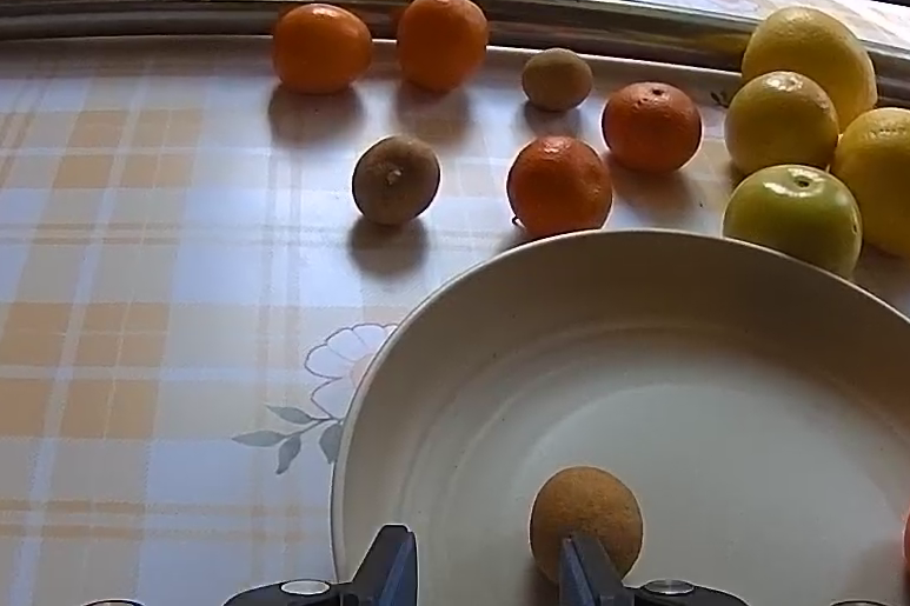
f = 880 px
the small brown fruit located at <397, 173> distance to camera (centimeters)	27.0
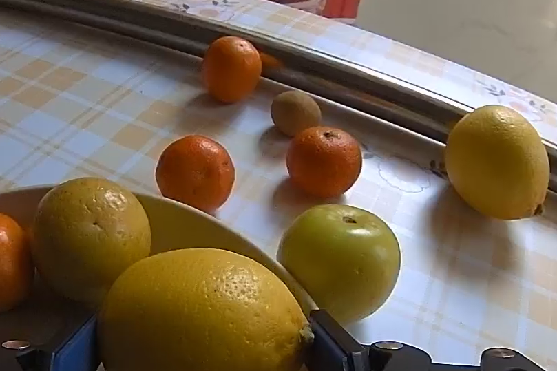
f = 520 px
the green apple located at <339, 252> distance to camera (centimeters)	18.1
